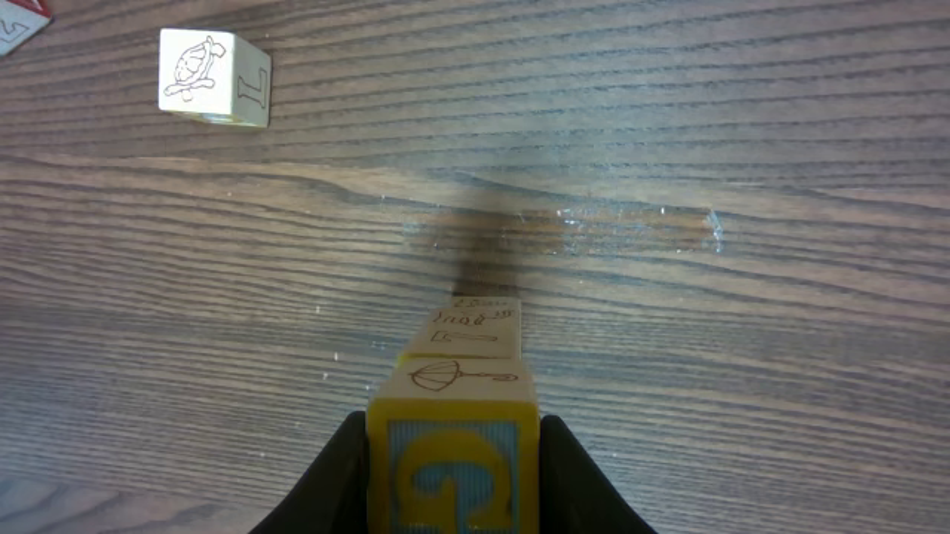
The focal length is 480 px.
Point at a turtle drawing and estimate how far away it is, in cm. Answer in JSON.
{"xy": [213, 77], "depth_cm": 18.0}
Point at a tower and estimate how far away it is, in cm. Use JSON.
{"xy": [451, 444], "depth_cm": 8.3}
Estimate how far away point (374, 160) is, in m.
0.206
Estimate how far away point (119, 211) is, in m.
0.222
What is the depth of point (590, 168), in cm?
19.7
